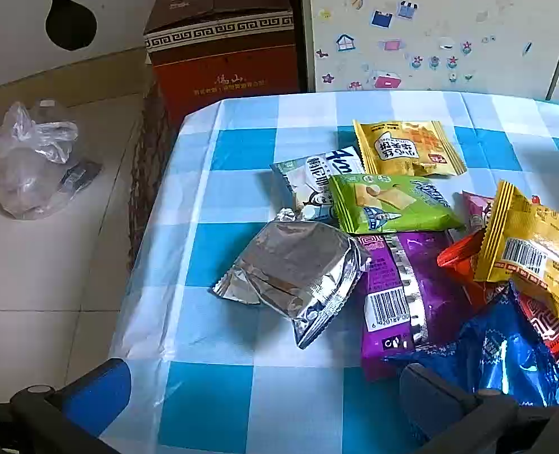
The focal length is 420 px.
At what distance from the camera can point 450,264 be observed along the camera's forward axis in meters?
0.228

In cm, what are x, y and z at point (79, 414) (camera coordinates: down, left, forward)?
(4.8, 5.3, 9.3)

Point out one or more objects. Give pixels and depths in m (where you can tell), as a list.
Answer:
- green pack (392, 211): 0.261 m
- silver foil pack (296, 270): 0.240 m
- purple pack (398, 292): 0.237 m
- red-brown carton (223, 33): 0.536 m
- blue-and-white checked cloth (223, 388): 0.242 m
- clear plastic bag (31, 168)

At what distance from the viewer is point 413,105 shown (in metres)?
0.385

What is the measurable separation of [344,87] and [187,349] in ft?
0.967

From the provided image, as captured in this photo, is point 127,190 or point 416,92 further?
point 127,190

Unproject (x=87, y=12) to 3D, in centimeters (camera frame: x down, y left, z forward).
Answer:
(-48.8, 41.7, 77.3)

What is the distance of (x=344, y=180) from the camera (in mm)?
300

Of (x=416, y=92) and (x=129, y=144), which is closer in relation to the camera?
(x=416, y=92)

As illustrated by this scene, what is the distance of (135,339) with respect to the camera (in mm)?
269

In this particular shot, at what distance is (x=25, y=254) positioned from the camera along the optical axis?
686 millimetres

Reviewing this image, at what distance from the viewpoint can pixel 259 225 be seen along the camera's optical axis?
0.315 metres

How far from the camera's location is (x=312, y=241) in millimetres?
250

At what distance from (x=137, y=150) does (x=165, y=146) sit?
6.1cm

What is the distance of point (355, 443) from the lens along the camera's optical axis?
21.4 centimetres

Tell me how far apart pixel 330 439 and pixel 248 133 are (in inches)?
10.72

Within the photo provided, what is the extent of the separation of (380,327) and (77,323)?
53.0 cm

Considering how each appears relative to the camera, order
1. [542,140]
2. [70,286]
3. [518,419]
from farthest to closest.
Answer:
[70,286] > [542,140] > [518,419]
